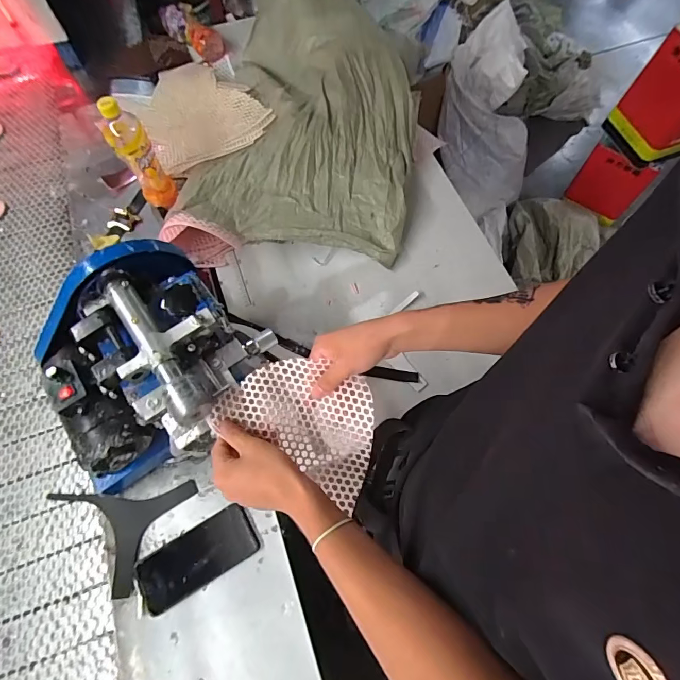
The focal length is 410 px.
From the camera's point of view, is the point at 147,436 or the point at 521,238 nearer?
the point at 147,436

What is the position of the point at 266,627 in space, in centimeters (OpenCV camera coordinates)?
(-10.3, 39.8, 56.2)

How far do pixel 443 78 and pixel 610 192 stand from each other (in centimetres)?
79.2

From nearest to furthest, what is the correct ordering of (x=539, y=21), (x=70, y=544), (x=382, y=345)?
(x=382, y=345)
(x=70, y=544)
(x=539, y=21)

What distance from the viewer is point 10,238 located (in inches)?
32.85

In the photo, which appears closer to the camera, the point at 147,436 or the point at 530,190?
the point at 147,436

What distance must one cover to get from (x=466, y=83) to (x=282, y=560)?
1633 millimetres

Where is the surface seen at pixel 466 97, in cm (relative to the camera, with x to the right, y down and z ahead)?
(45.7, -87.7, 146.3)

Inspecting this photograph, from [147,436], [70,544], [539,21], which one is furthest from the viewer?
[539,21]

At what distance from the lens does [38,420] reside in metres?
0.70

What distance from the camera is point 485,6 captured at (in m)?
1.56

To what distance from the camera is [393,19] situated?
1237 mm

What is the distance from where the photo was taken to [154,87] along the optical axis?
962mm

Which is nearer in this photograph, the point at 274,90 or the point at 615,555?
the point at 615,555

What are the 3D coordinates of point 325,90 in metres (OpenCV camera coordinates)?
(-0.029, -0.507, 0.823)

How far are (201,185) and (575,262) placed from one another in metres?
1.25

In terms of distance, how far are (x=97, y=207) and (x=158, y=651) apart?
0.79m

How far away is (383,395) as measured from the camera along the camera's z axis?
2.266ft

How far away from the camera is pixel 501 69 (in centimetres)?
130.7

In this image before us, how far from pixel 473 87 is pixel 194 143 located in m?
1.12

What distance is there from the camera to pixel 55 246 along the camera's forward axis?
82.3 cm

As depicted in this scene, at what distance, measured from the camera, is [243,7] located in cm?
122.2

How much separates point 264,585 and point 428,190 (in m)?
0.77
